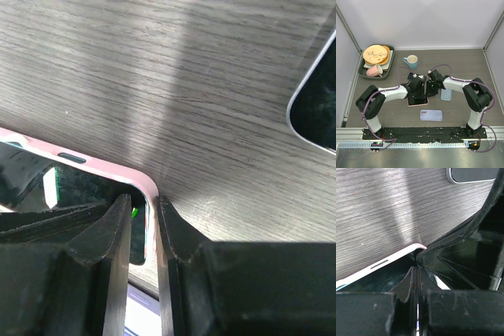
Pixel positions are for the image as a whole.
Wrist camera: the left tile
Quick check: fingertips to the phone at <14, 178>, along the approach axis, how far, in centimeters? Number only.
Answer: 3.0
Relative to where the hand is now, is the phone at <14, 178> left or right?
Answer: left
